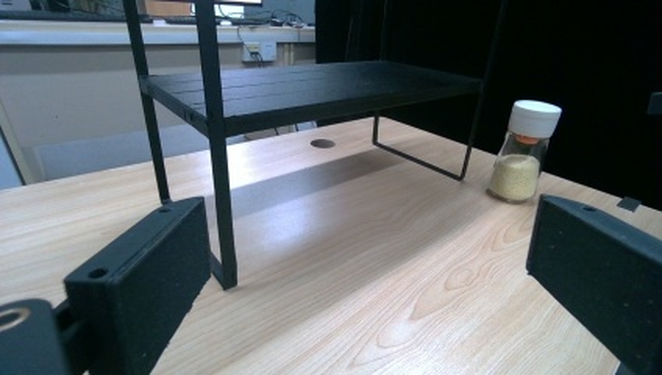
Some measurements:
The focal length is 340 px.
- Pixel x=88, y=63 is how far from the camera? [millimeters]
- 1316mm
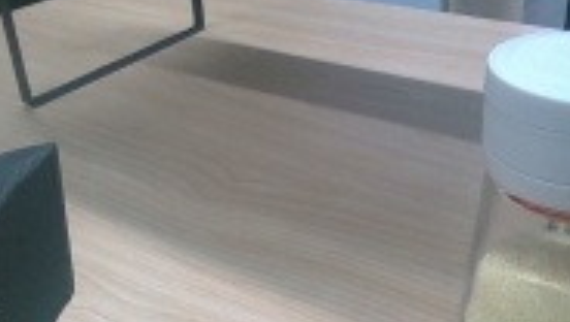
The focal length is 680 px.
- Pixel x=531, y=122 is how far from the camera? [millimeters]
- 197mm
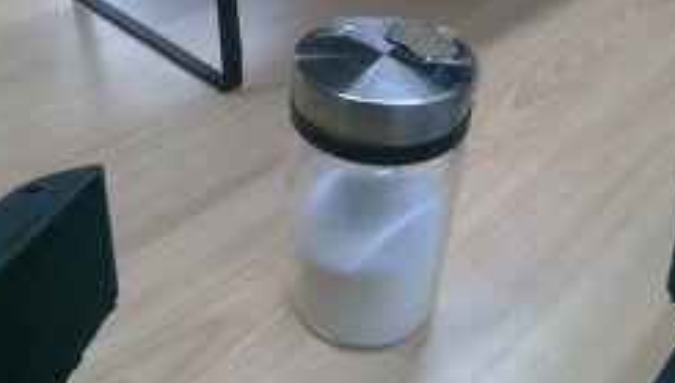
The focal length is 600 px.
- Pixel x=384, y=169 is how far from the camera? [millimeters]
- 189mm
